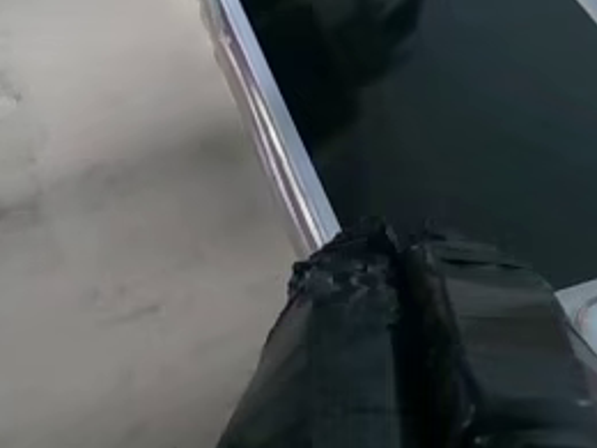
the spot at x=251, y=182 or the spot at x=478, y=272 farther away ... The spot at x=251, y=182.
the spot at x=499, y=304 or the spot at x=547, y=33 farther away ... The spot at x=547, y=33.
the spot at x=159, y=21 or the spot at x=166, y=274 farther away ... The spot at x=159, y=21.
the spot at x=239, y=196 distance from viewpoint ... 5.0 in.
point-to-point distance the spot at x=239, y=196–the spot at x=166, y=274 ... 0.6 in.
